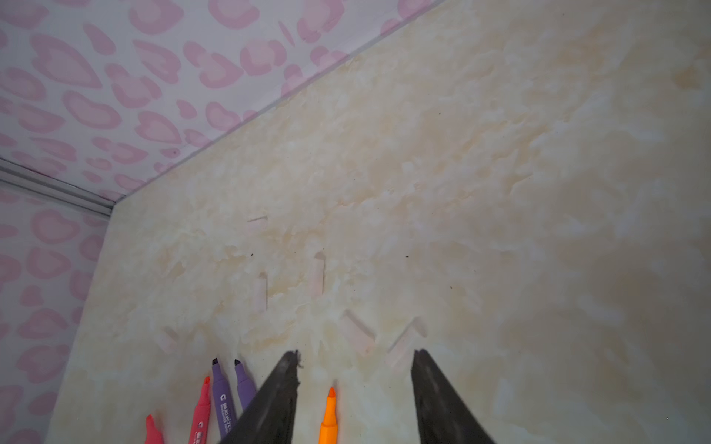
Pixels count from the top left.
- After the red pen at 201,417 and the orange pen at 329,426 trade places, the red pen at 201,417 ends up on which side of where it started in the image, left or right? Format: JSON
- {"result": "right"}
- A person stands across from the camera looking straight at it. To that person, is the red pen at 201,417 on the right or left side of the orange pen at 329,426? Format: JSON
- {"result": "right"}
